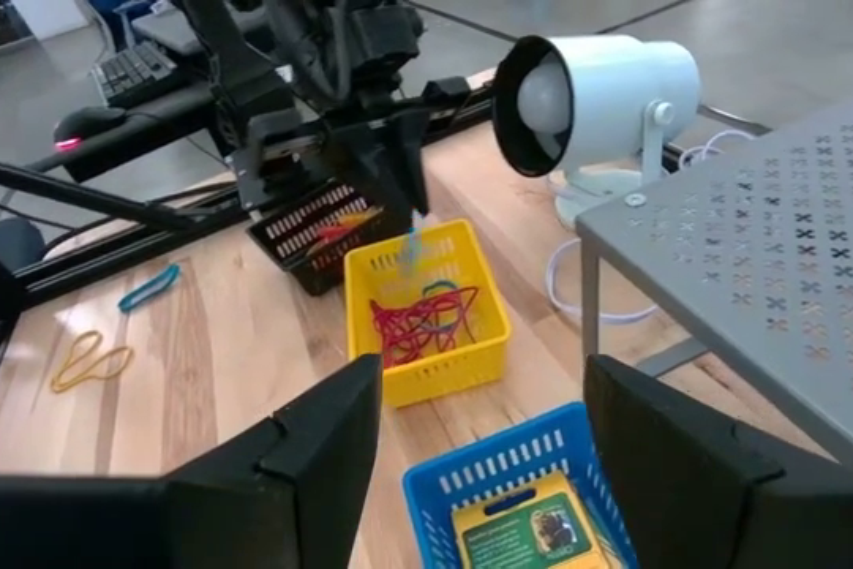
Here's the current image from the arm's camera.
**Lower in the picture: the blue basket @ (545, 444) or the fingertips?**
the blue basket @ (545, 444)

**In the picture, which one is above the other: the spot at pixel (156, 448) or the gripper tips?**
the gripper tips

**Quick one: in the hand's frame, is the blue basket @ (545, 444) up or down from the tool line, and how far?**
down 135 millimetres

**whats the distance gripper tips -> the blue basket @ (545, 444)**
210 millimetres

